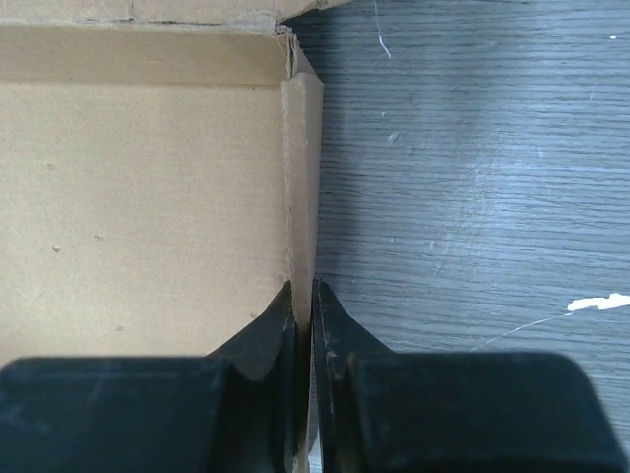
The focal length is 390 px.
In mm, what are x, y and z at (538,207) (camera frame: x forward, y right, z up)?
(143, 86, 13)

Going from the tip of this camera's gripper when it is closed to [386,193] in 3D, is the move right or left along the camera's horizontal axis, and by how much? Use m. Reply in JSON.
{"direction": "right", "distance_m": 0.032}

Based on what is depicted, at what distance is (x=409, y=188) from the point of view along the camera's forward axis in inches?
5.82

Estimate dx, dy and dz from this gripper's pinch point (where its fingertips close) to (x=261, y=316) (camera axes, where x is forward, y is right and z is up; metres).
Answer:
(-0.044, -0.011, -0.003)

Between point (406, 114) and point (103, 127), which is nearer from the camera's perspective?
point (406, 114)

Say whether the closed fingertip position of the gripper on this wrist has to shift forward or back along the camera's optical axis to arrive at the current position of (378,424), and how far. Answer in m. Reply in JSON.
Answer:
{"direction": "back", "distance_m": 0.116}

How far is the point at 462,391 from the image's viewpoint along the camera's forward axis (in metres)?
0.032

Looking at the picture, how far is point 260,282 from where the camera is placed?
0.176 m

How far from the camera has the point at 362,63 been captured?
0.445 ft

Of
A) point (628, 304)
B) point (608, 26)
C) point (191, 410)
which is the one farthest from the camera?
point (628, 304)

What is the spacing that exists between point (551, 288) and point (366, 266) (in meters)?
0.074

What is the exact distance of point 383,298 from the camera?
0.540 feet

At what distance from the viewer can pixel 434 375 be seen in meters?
0.033

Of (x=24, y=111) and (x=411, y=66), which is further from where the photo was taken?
(x=24, y=111)

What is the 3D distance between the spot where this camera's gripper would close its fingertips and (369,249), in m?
0.031

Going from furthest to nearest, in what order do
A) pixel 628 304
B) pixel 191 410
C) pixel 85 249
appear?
1. pixel 85 249
2. pixel 628 304
3. pixel 191 410

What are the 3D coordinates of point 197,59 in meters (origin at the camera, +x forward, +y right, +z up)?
(0.131, -0.038, 0.062)

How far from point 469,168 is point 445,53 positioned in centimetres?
4.1

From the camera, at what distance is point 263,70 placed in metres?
0.137

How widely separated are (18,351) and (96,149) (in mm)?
123

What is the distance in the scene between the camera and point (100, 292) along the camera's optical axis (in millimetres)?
189

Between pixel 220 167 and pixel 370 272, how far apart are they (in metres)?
0.076

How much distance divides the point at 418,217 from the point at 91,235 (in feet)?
0.484

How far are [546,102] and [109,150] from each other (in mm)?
170

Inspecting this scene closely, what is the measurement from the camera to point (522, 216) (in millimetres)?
145

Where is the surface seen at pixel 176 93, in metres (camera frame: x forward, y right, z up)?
(0.153, -0.053, 0.059)
